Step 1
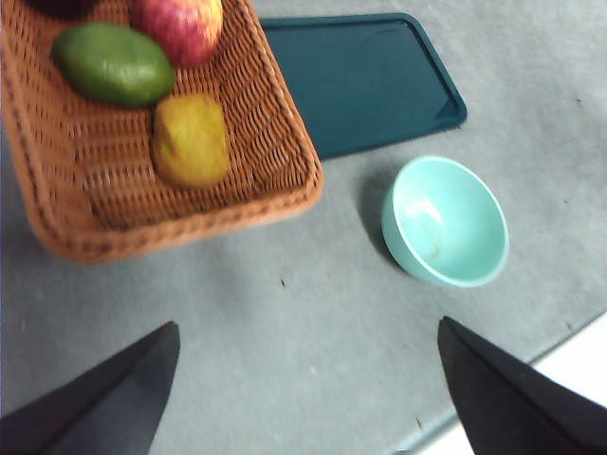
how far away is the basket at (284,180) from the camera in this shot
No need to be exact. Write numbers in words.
Thirty-five centimetres
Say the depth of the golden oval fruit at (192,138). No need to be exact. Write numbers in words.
Thirty-one centimetres
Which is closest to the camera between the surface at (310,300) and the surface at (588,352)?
The surface at (310,300)
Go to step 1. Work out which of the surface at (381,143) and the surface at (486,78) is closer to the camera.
The surface at (381,143)
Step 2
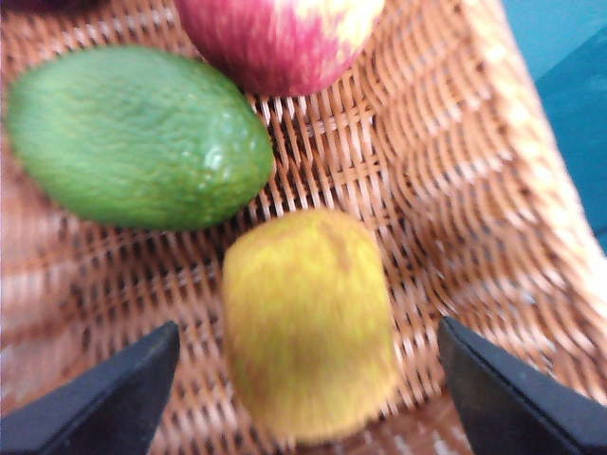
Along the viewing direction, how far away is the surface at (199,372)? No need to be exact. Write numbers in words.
Sixteen centimetres
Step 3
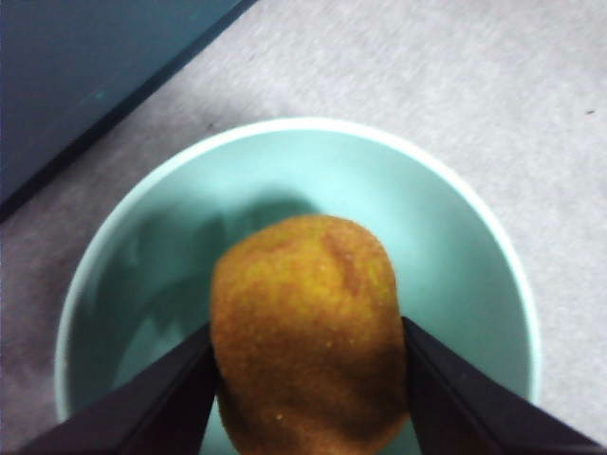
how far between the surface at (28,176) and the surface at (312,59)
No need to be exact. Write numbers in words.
Twelve centimetres
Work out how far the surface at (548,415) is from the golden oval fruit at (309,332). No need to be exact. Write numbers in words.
Five centimetres
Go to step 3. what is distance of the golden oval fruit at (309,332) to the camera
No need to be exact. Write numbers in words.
Ten centimetres
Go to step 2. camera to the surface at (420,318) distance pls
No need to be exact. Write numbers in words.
Seventeen centimetres
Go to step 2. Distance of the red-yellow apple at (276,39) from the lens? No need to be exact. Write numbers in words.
Thirteen centimetres
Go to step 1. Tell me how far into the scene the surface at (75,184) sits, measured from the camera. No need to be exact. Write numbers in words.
Thirty centimetres
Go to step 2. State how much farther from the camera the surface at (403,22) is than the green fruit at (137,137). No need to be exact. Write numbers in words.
Four centimetres
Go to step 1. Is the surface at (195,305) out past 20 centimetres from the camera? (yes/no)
Yes
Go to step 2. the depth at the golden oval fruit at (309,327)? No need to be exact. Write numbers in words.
Twelve centimetres
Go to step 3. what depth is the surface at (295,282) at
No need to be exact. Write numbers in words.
Eleven centimetres
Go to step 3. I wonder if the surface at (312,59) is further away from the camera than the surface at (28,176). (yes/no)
Yes
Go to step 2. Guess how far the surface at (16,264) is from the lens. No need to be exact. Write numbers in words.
Fourteen centimetres
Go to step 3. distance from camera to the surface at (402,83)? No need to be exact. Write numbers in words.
Nineteen centimetres
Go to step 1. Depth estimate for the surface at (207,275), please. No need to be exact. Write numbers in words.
Thirty-four centimetres
